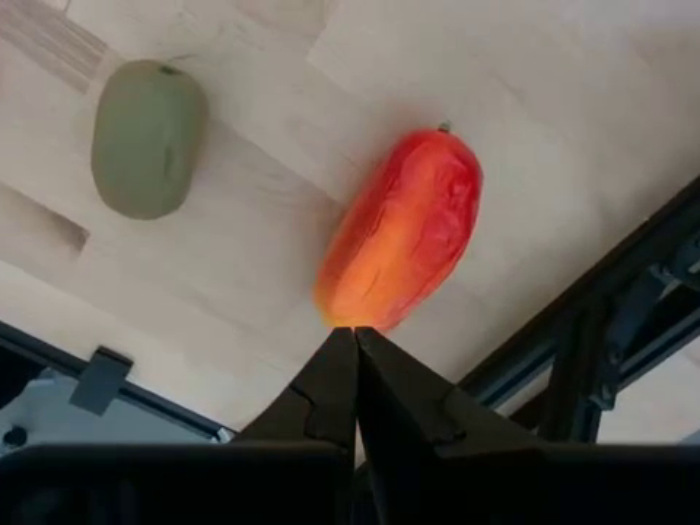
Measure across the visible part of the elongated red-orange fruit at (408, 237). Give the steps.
Actual size ≈ 5.5 cm
Edges: (354, 204), (454, 266)
Size in the image = √((454 - 354)² + (266 - 204)²) = 118 px
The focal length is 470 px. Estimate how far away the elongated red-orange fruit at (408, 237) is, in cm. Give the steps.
Distance = focal length × actual size / size in the image = 470 × 5.5 / 118 = 21.9 cm
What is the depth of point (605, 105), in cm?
23.0
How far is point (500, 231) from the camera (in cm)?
26.4
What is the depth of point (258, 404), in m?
0.329
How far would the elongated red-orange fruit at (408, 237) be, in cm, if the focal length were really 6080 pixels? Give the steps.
Distance = focal length × actual size / size in the image = 6080 × 5.5 / 118 = 283.4 cm
